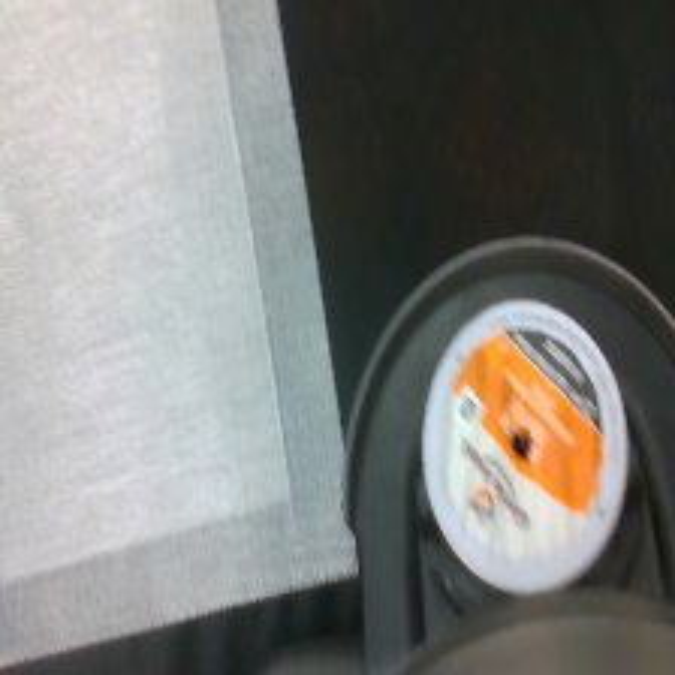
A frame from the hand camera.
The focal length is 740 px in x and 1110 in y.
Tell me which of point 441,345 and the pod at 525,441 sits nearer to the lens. pod at 525,441
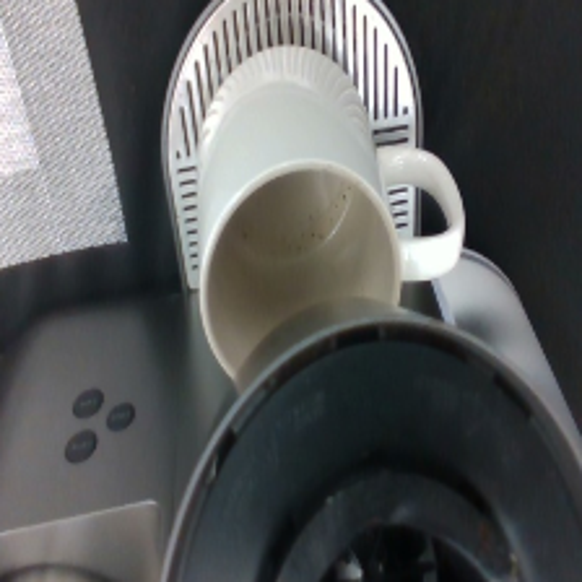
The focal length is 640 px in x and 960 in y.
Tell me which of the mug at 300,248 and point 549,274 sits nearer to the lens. mug at 300,248
